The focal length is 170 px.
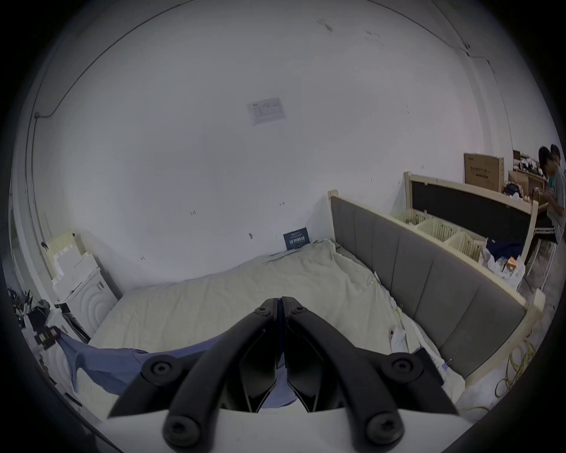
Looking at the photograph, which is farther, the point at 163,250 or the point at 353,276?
the point at 163,250

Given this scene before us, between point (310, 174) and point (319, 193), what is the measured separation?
0.150 metres

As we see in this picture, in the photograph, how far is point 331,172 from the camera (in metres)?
1.113

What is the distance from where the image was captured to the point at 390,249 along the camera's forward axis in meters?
0.531

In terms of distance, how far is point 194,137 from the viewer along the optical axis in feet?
2.927

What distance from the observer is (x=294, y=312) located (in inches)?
3.26

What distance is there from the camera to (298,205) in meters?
1.151

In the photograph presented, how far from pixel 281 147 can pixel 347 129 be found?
510 millimetres

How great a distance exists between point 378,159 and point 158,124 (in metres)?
1.663

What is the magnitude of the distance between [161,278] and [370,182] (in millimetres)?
1902

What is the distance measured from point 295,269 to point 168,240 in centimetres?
94.7

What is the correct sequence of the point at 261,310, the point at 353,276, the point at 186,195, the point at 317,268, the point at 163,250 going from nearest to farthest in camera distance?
the point at 261,310, the point at 353,276, the point at 317,268, the point at 186,195, the point at 163,250

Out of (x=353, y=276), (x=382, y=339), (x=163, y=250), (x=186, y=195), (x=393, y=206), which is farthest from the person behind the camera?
(x=393, y=206)

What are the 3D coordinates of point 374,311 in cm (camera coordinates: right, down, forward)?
(34.4, 31.8, 52.0)

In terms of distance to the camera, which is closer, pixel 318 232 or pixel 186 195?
pixel 186 195

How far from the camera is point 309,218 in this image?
1.196 metres

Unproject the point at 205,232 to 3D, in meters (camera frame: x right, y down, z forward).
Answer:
(-0.546, 0.041, 1.100)

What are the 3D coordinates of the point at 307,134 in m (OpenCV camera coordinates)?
(0.159, -0.615, 1.006)

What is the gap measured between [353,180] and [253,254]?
36.60 inches

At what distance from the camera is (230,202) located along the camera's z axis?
1.069 meters

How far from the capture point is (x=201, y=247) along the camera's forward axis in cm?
112.6

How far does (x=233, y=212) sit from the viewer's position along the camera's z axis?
43.06 inches

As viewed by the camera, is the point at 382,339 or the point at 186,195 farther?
the point at 186,195
